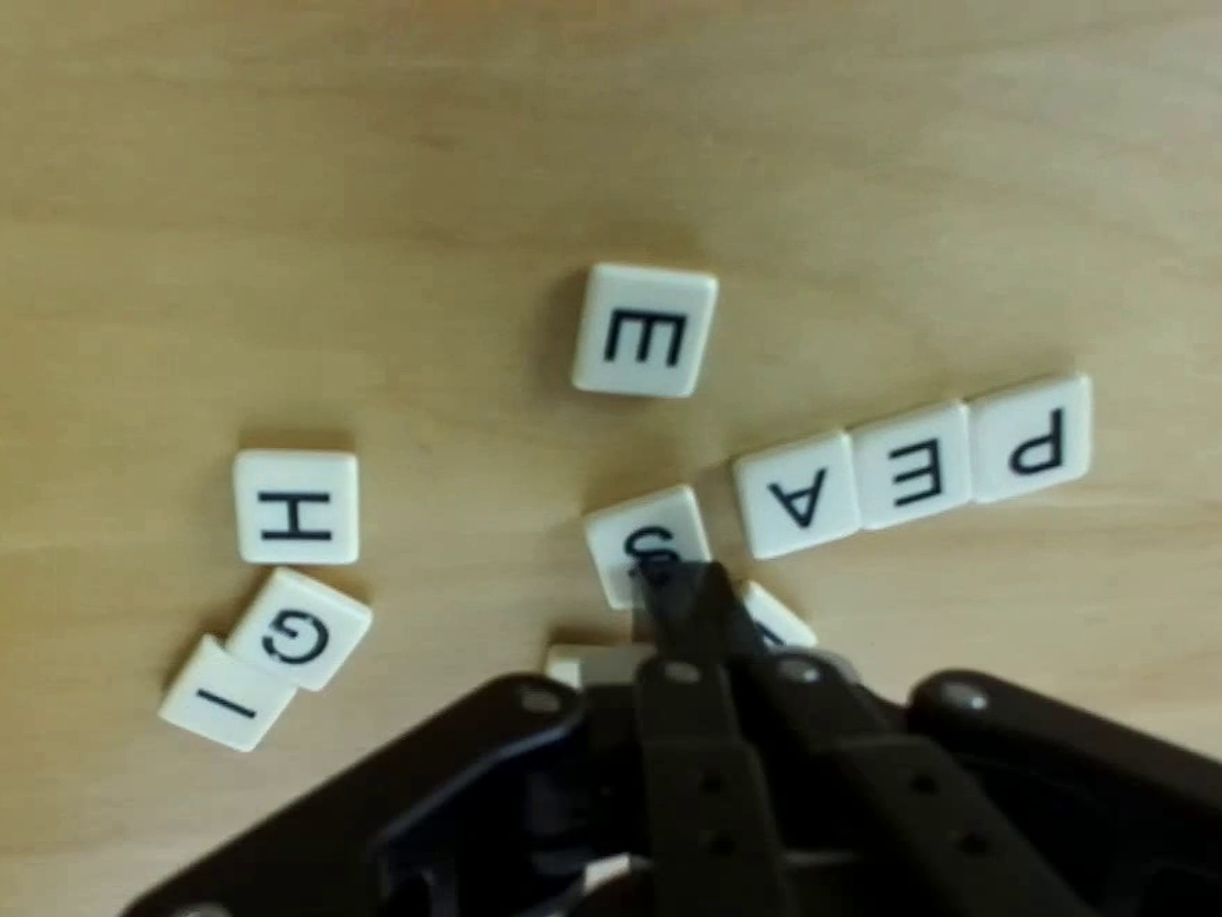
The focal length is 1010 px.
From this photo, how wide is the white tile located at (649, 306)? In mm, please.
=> 19 millimetres.
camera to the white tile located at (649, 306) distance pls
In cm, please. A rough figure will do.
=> 15 centimetres.
